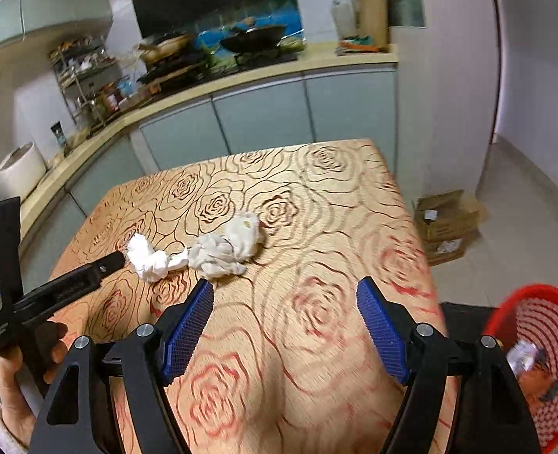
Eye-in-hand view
[request] the depth at the spot at pixel <225, 416>? (Unit: meters)
[reply] 0.149 m
[request] Which object lies further away from the lens, the spot at pixel <404, 237> or the spot at pixel <179, 80>?
[reply] the spot at pixel <179, 80>
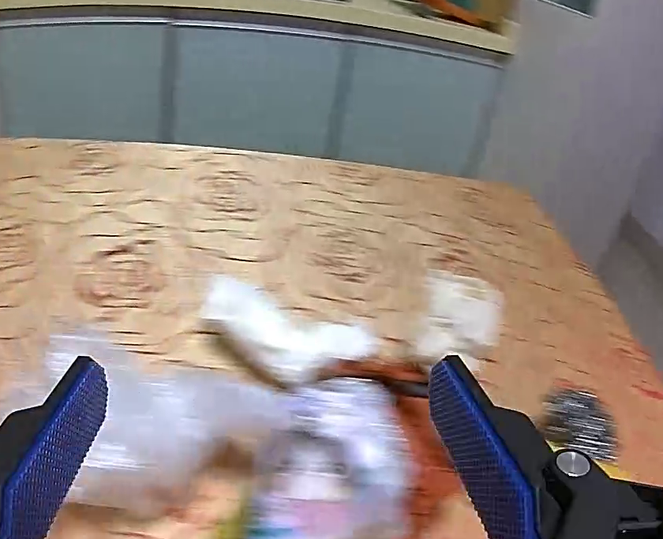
[request] the depth at the spot at pixel <420, 414>? (Unit: meters)
[reply] 0.212 m
[request] Which object lies further away from the lens, the spot at pixel <560, 353> or the spot at pixel <503, 241>?
[reply] the spot at pixel <503, 241>
